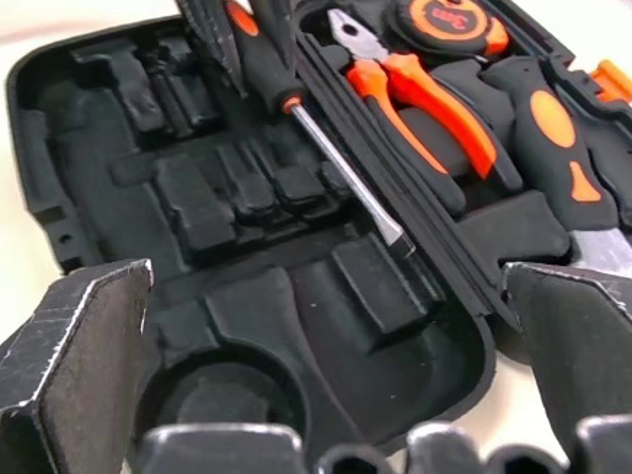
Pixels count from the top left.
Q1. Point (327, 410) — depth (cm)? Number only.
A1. 19.7

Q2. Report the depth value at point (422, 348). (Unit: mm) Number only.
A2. 226

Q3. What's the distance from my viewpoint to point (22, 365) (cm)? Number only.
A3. 6.0

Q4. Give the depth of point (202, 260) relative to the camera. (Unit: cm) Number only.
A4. 24.0

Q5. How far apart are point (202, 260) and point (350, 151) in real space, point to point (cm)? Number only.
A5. 8.4

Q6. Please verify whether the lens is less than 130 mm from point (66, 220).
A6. no

